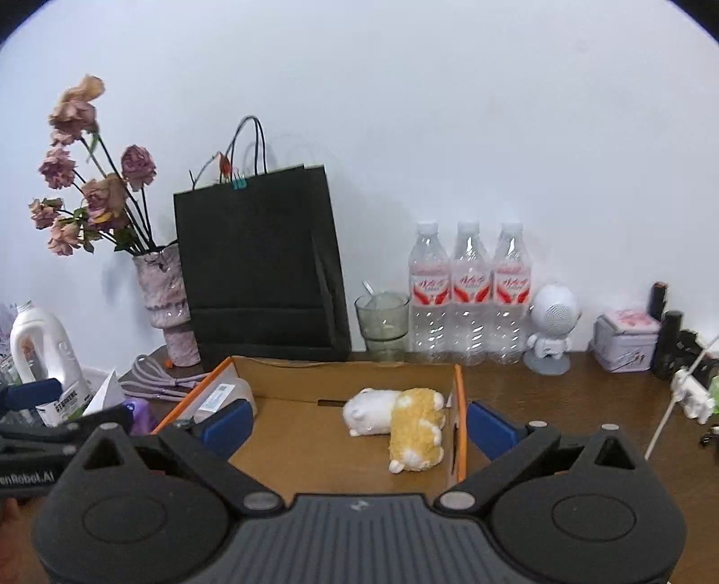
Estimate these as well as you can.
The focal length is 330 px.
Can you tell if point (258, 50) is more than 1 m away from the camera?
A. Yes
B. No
B. No
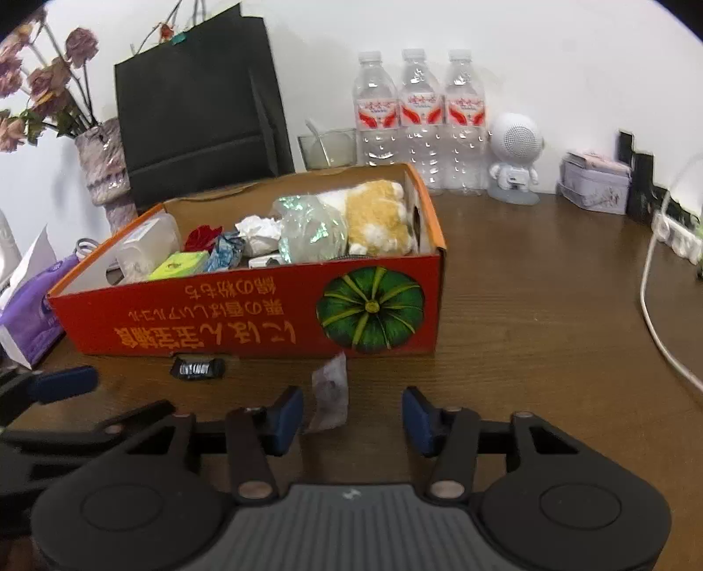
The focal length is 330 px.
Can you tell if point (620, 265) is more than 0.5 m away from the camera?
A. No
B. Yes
A. No
